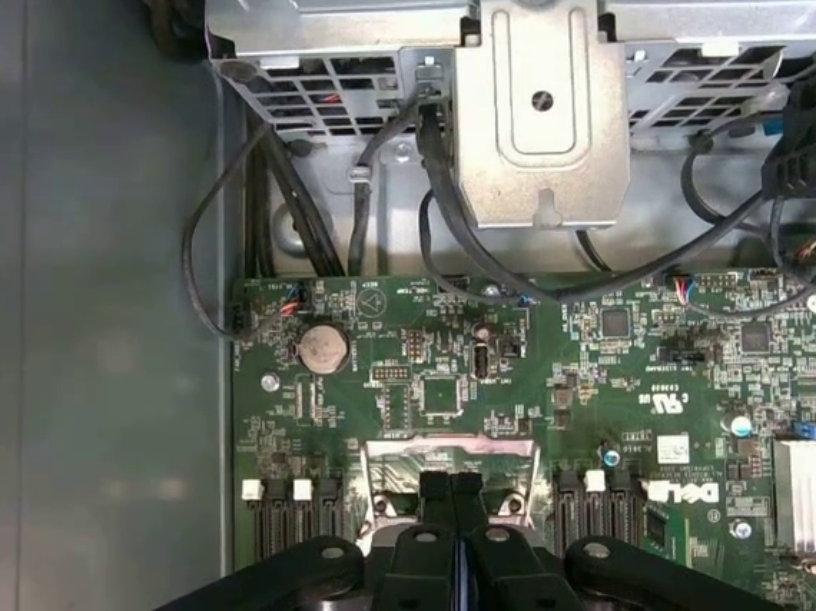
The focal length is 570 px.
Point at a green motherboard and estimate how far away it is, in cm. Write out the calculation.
Position in the image: (626, 417)
Edge pixels: (234, 407), (775, 447)
Size in the image = √((775 - 234)² + (447 - 407)²) = 542 px
Real size ≈ 22.7 cm
Depth = focal length × real size / size in the image = 570 × 22.7 / 542 = 23.9 cm
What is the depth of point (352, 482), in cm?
23.8
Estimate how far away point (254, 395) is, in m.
0.241
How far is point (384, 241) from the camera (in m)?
0.257
